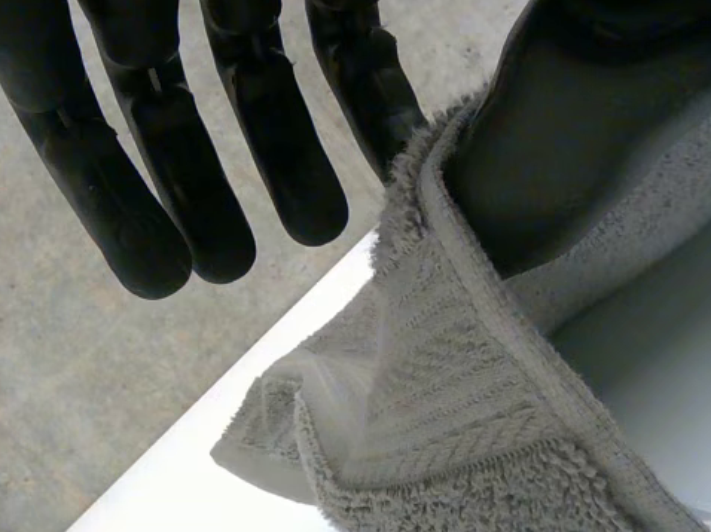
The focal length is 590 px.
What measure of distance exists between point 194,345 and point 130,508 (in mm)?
188

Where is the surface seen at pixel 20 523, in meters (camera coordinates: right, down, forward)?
(-0.345, 0.266, 0.567)

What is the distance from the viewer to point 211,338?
63.8cm

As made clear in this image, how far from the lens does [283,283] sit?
26.24 inches

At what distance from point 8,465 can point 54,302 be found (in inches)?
6.83

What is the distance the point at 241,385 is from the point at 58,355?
19.9 centimetres

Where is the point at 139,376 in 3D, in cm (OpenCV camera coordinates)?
(-23.3, 11.9, 61.0)

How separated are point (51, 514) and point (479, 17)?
0.768 meters

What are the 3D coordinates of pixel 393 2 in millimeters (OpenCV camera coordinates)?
(45, -318, 717)

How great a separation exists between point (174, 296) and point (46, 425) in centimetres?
18.6

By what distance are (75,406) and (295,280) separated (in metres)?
0.272

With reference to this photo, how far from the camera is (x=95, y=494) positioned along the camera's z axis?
591 millimetres

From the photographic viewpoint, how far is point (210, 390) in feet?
2.056

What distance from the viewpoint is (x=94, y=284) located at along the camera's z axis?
59.4 cm

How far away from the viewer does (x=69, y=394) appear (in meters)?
0.585

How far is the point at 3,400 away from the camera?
1.845 feet

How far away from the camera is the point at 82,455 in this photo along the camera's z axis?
0.589 meters

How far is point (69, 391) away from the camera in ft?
1.918
